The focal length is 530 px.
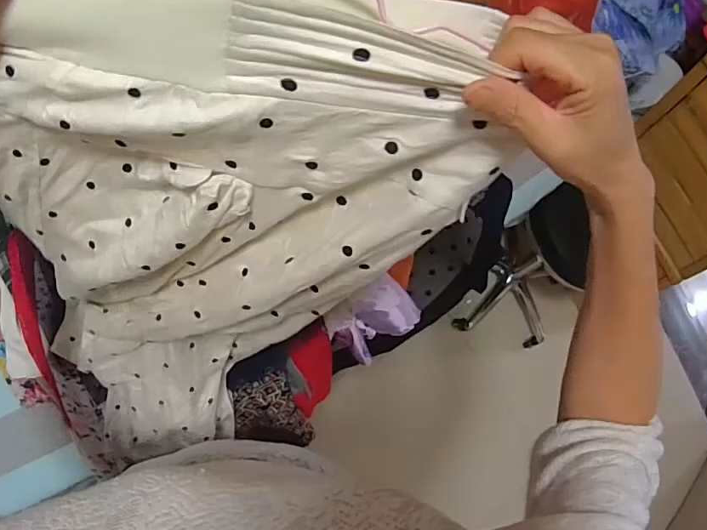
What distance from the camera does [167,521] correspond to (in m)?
0.272

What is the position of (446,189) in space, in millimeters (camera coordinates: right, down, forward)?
(56, -44, 307)

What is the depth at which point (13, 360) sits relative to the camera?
683 millimetres

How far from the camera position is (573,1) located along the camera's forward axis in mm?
809

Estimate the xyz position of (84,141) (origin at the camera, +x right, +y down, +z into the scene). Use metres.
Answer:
(-0.185, -0.085, 0.322)

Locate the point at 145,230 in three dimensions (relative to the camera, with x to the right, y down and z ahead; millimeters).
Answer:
(-160, -26, 380)

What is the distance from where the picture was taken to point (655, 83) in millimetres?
1121

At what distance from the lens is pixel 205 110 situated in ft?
0.875

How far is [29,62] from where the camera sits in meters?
0.245

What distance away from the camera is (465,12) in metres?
0.258

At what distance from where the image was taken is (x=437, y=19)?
25.6cm

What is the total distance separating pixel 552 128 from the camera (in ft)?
0.767
